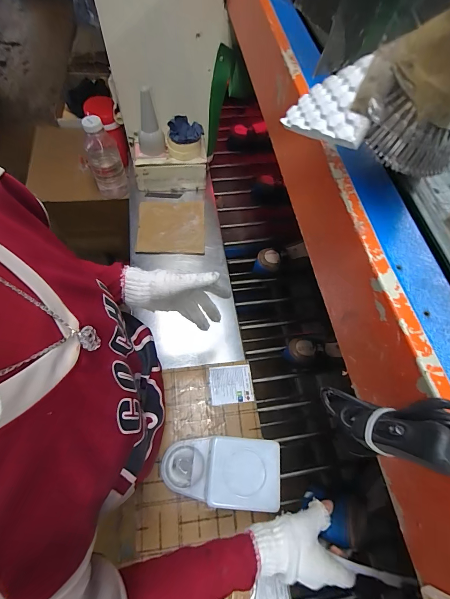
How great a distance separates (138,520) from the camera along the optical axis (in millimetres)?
519

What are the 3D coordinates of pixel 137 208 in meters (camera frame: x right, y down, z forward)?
(-0.237, -0.248, 0.833)

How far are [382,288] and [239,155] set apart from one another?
38.38 inches

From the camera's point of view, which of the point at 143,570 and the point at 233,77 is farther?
the point at 233,77

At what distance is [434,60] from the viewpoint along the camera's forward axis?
16.8 centimetres

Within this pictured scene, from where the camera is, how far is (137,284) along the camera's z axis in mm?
439

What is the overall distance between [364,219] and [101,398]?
25.7cm

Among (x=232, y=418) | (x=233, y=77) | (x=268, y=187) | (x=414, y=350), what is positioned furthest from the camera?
(x=268, y=187)

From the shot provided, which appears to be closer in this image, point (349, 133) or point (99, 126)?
point (349, 133)

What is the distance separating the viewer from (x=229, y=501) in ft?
1.461

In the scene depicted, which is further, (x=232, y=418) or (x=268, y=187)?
(x=268, y=187)

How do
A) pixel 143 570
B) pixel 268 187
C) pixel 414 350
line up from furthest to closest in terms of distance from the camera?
pixel 268 187, pixel 143 570, pixel 414 350

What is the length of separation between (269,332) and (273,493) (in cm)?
56.4

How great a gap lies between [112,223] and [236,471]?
882mm

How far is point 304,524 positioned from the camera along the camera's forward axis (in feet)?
1.348

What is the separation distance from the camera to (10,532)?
16.1 centimetres

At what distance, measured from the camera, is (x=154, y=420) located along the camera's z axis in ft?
1.497

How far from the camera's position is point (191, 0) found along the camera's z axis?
60.4cm

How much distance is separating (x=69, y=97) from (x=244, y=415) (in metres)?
1.252

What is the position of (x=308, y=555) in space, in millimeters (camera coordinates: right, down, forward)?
(109, 333, 395)

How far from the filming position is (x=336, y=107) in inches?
7.99

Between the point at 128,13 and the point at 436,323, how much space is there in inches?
30.74

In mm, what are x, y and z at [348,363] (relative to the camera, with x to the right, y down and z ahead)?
(111, 58, 275)
